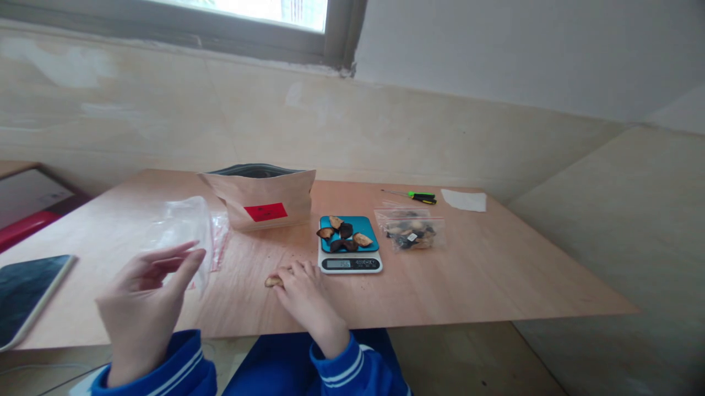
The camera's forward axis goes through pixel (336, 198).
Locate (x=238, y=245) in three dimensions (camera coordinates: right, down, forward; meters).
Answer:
(-0.213, 0.134, 0.381)

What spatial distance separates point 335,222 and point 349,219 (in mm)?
52

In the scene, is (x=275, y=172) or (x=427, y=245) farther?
(x=427, y=245)

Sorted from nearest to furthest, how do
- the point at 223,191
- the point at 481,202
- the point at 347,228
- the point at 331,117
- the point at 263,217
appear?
the point at 223,191 < the point at 263,217 < the point at 347,228 < the point at 331,117 < the point at 481,202

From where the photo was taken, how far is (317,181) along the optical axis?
0.65 metres

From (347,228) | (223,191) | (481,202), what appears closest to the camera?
(223,191)

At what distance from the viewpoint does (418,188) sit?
686 millimetres

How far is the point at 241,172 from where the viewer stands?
280mm

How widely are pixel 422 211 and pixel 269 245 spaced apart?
0.42 m

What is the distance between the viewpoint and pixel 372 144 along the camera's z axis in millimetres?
539

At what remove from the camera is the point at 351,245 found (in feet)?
1.19

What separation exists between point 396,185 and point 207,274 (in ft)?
2.09

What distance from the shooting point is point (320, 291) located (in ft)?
0.88

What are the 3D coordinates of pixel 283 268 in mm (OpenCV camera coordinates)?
(-91, 158, 300)

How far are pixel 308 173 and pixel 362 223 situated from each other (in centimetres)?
22.9

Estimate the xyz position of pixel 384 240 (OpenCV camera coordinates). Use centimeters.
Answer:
(11.7, 13.6, 43.1)

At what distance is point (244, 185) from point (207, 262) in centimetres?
22.7

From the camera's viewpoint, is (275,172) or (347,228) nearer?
(275,172)

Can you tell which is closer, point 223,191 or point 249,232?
point 223,191

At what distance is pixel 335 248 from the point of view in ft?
1.16

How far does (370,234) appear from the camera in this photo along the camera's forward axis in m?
0.41

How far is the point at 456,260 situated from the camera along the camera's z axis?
41.8 cm

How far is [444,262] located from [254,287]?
0.41m
